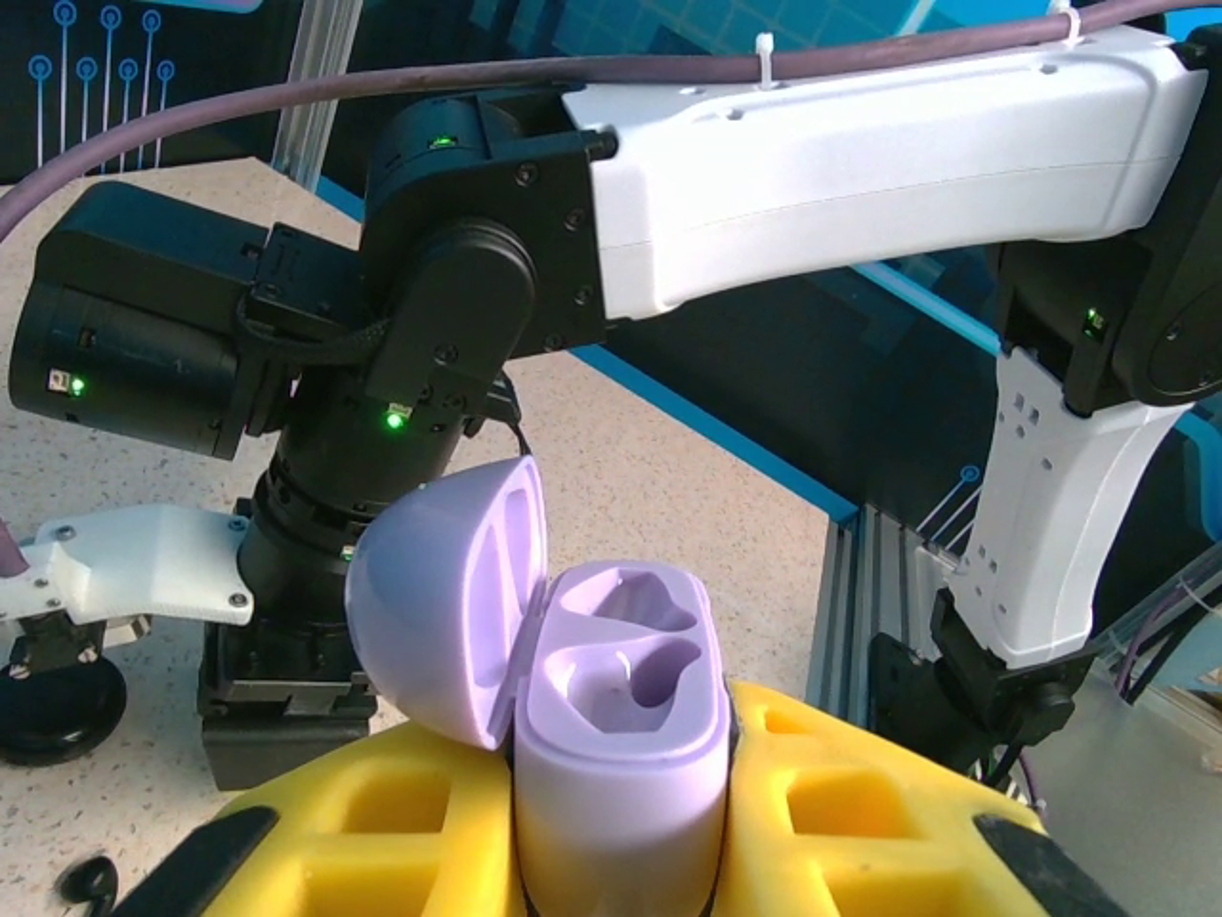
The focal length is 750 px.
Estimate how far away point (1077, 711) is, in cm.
66.6
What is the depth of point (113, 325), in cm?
20.0
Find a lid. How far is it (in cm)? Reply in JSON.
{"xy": [447, 572], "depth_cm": 6.6}
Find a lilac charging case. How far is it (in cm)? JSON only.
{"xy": [600, 663], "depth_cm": 7.7}
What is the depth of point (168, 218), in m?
0.208
